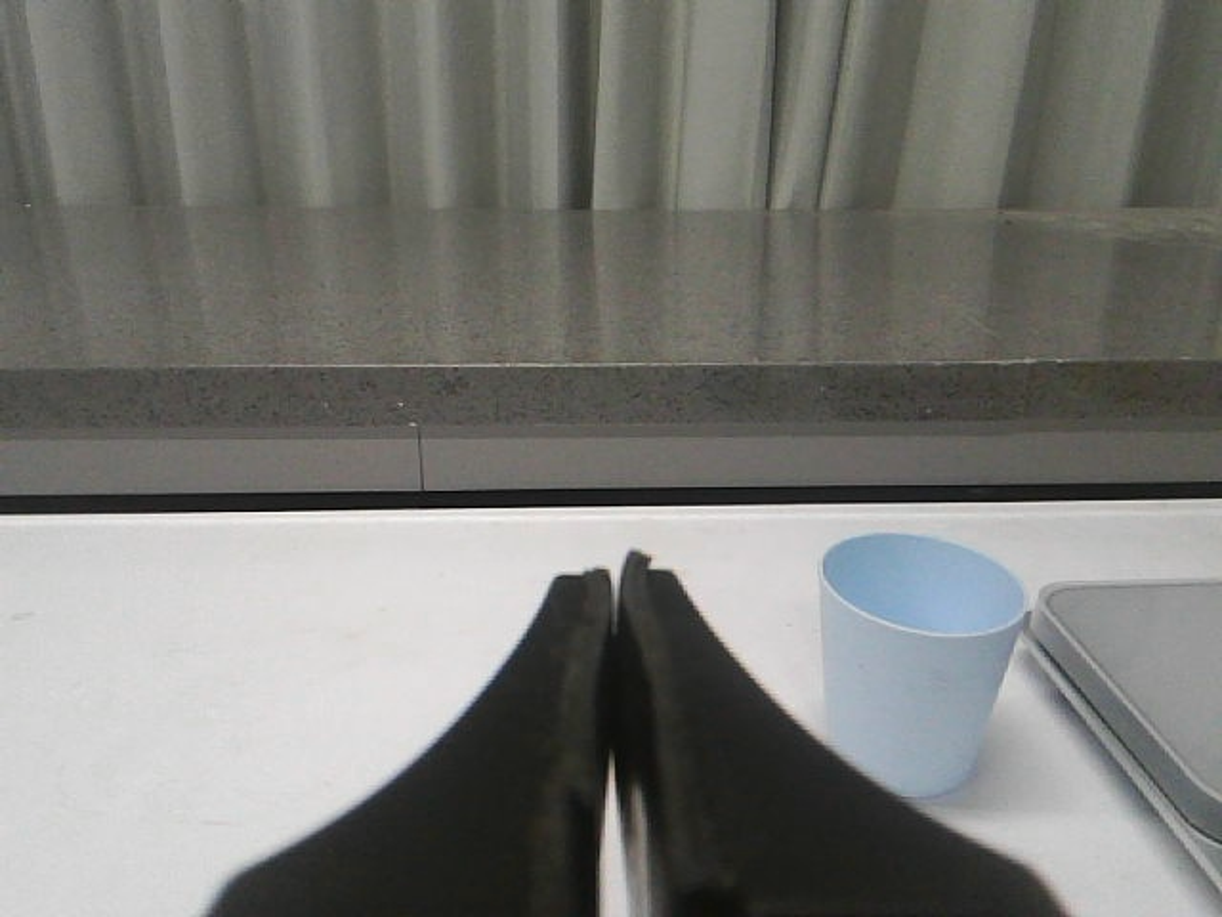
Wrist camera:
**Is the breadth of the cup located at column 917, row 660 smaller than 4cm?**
no

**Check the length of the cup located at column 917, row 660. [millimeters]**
103mm

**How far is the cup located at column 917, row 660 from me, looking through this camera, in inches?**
13.3in

